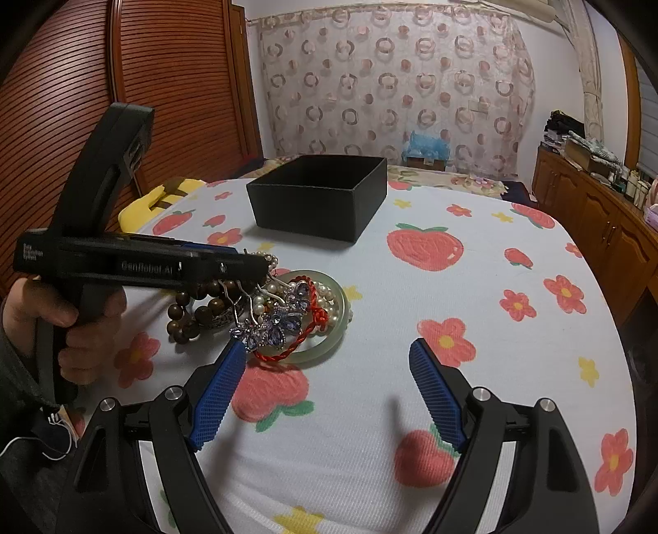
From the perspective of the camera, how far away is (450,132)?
162.4 centimetres

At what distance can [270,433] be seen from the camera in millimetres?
121

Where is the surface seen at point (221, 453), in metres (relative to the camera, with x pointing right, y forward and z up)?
(-0.061, 0.110, -0.101)

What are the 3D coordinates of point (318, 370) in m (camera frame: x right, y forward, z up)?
(-0.006, 0.151, -0.058)

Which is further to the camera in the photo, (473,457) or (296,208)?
(296,208)

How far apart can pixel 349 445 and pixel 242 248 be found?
223mm

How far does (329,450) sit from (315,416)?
0.074ft

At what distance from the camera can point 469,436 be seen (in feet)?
0.180

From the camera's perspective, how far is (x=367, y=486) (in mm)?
93

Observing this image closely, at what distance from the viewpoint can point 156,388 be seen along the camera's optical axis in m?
0.141

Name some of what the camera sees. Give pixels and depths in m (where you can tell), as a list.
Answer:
- red cord [308, 332]
- yellow plush [160, 201]: 0.645 m
- pale green bangle [329, 345]
- table [493, 370]: 0.132 m
- slatted wooden wall [123, 103]

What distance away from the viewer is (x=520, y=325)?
152 mm

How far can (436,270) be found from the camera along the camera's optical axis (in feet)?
0.692

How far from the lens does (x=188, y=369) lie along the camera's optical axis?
0.155 meters

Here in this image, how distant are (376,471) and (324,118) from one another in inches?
91.52

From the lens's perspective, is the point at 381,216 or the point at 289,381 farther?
the point at 381,216

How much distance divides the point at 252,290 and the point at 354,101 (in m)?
2.133

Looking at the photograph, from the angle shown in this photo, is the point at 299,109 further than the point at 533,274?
Yes
